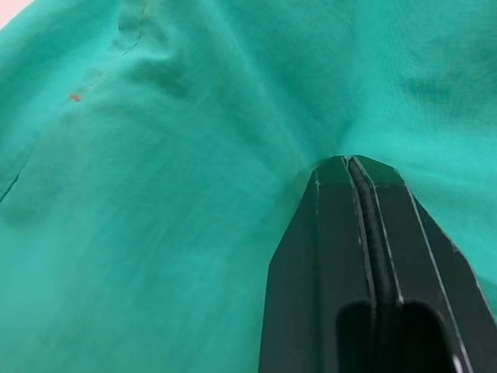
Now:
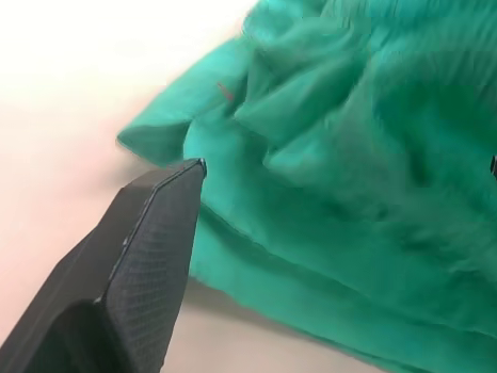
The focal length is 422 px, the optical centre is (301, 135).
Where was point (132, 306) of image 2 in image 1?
on the gripper
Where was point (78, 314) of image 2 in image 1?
on the gripper
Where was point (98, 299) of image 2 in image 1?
on the gripper
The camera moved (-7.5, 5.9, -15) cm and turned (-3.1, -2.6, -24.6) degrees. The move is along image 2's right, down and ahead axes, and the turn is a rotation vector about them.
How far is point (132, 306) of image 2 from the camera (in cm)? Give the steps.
Same point in image 1: it moves with the camera, so can't triangulate
Depth ≈ 6.2 cm
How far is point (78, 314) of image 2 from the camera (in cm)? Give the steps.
Same point in image 1: it moves with the camera, so can't triangulate
Depth ≈ 5.5 cm
